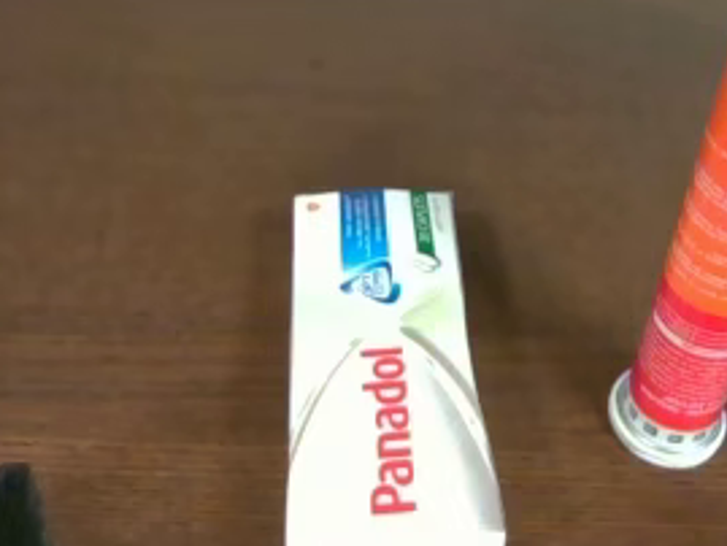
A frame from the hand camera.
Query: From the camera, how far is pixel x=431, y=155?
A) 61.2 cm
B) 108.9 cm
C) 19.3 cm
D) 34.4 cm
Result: D) 34.4 cm
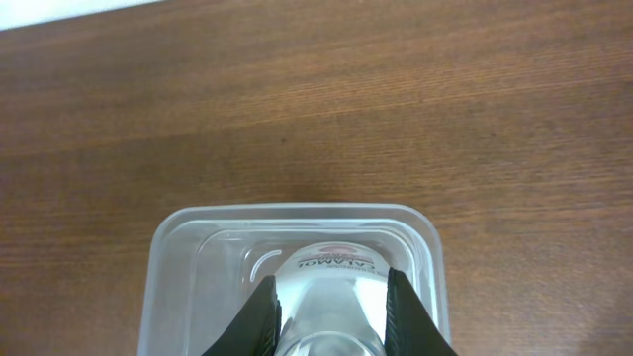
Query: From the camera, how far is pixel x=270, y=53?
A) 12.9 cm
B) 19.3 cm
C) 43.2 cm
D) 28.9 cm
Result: D) 28.9 cm
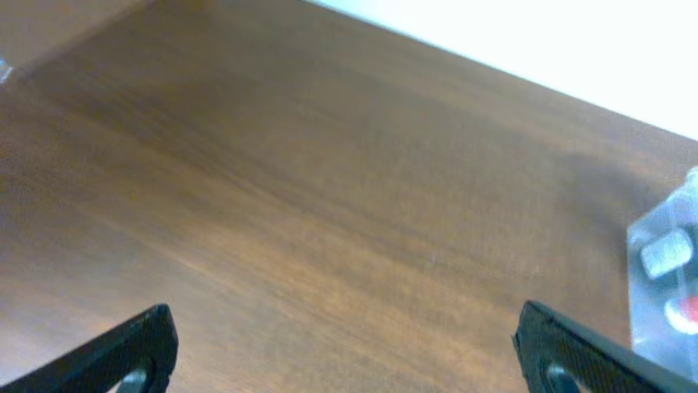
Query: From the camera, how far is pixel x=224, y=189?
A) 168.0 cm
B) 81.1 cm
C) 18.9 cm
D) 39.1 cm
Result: D) 39.1 cm
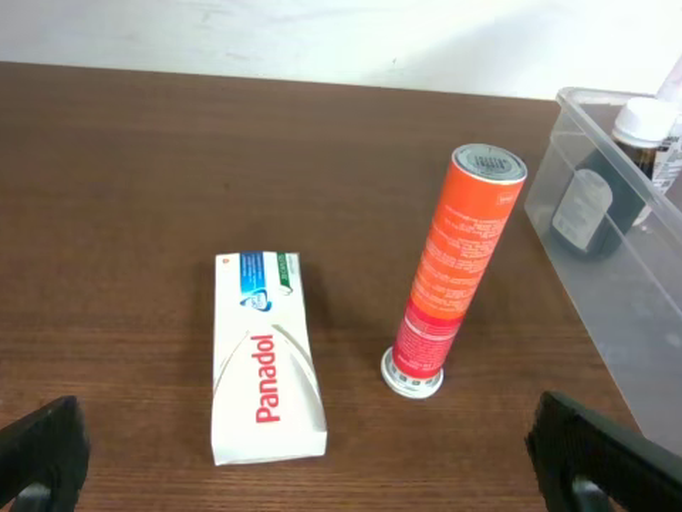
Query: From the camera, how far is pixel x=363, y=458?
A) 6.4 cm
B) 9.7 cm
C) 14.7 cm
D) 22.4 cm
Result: D) 22.4 cm
